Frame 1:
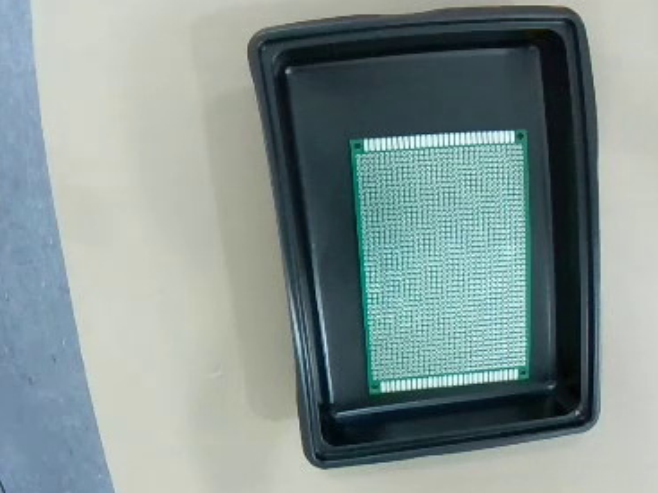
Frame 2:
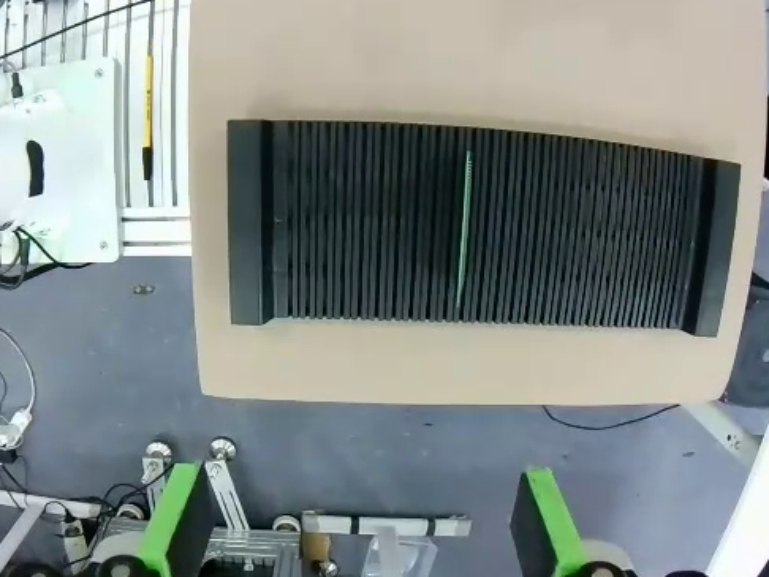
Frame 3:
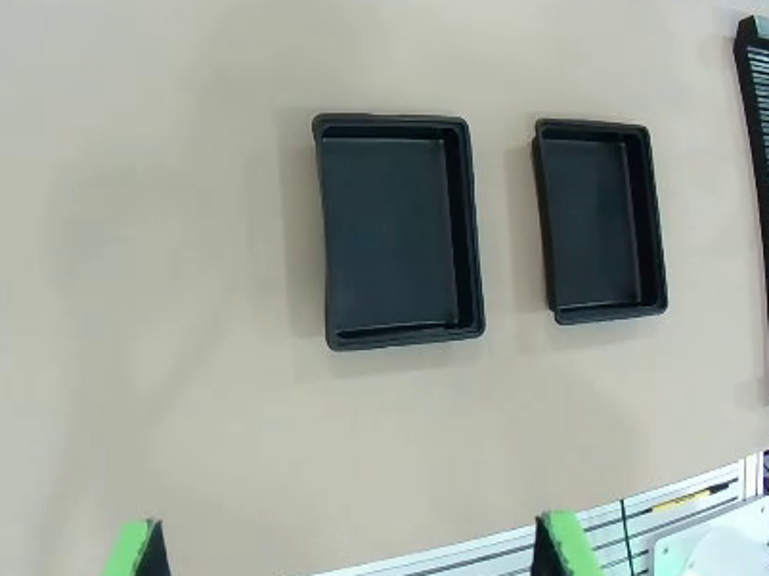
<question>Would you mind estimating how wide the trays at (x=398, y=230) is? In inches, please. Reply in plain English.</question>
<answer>Roughly 5.2 inches.</answer>
